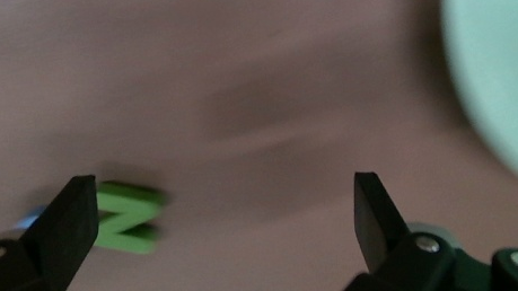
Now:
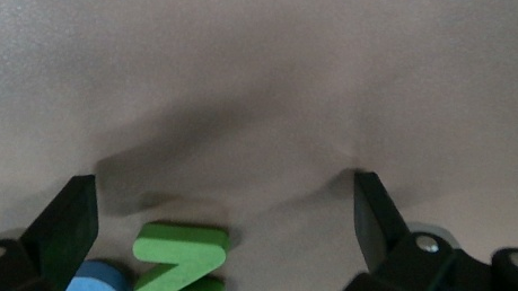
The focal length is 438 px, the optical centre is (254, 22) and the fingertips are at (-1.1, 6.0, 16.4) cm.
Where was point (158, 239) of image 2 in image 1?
[110, 194]
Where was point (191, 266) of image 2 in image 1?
[131, 216]
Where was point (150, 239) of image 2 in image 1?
[104, 194]
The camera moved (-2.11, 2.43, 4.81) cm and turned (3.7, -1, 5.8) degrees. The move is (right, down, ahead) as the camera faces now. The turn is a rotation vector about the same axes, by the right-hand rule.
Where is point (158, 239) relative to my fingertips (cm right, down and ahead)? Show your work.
In image 1: (110, 194)
Lens distortion: small
Corrected for the turn = (110, 194) rotated by (-3.7, 1, -5.8) degrees = (134, 240)
Disparity in x = 134 − 158 = -24 px
Pixels from centre = 134 − 254 = -120 px
Depth = (focal length × move right − pixels from centre × move ahead) ÷ disparity = (438 × (-2.11) − (-120) × 4.81) ÷ (-24) = (-924.18 − (-577.2)) ÷ (-24) = -346.98 ÷ (-24) = 14.5 cm
Right of the camera = (x − centre x) × depth ÷ focal length = (158 − 254) × 14.5 ÷ 438 = -3.2 cm
Down from the camera = (y − centre y) × depth ÷ focal length = (239 − 22) × 14.5 ÷ 438 = 7.2 cm
Offset = (right, down, depth) − fingertips = (-3.2, 7.2, 14.5) − (-1.1, 6.0, 16.4) = (-2.1, 1.2, -1.9) cm
Would the fingertips close on that exact spot? maybe
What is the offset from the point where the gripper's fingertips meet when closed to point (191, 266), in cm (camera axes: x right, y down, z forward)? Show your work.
In image 1: (131, 216)
Lens distortion: small
Corrected for the turn = (131, 216) rotated by (-3.7, 1, -5.8) degrees = (158, 261)
Disparity in x = 158 − 191 = -33 px
Pixels from centre = 158 − 254 = -96 px
Depth = (focal length × move right − pixels from centre × move ahead) ÷ disparity = (438 × (-2.11) − (-96) × 4.81) ÷ (-33) = (-924.18 − (-461.76)) ÷ (-33) = -462.42 ÷ (-33) = 14.0 cm
Right of the camera = (x − centre x) × depth ÷ focal length = (191 − 254) × 14.0 ÷ 438 = -2.0 cm
Down from the camera = (y − centre y) × depth ÷ focal length = (266 − 22) × 14.0 ÷ 438 = 7.8 cm
Offset = (right, down, depth) − fingertips = (-2.0, 7.8, 14.0) − (-1.1, 6.0, 16.4) = (-0.9, 1.8, -2.4) cm
Would the fingertips close on that exact spot? maybe
